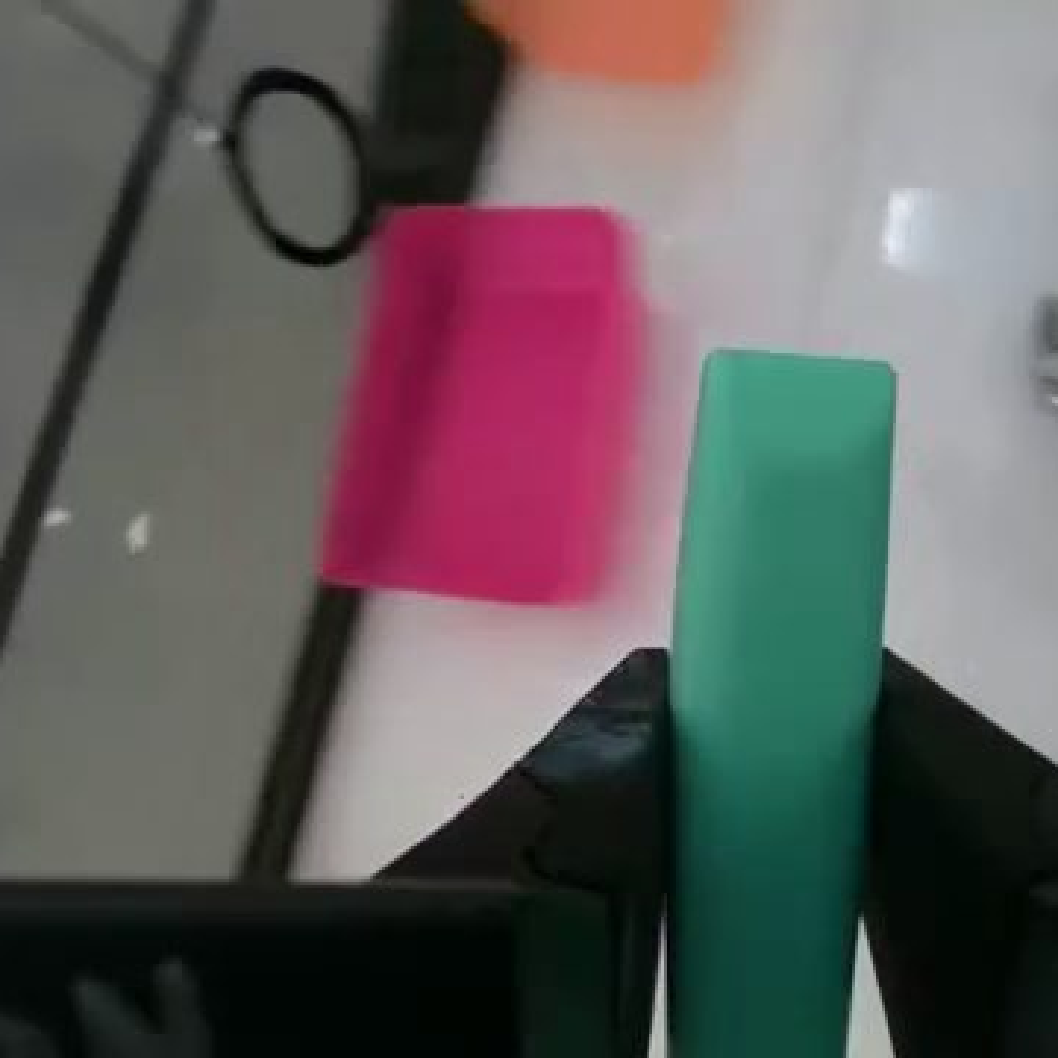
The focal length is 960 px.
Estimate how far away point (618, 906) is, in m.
0.063
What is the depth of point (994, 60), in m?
0.475
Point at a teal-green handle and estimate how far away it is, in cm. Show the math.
Pixel: (792, 445)
Endpoints: (675, 702), (872, 714)
Apparent size = sqrt((872 - 675)^2 + (714 - 702)^2) = 197 px
Physical size: about 1.7 cm
Distance from the camera = focal length * physical size / apparent size = 960 * 1.7 / 197 = 8.3 cm
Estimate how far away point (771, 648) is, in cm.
8.3
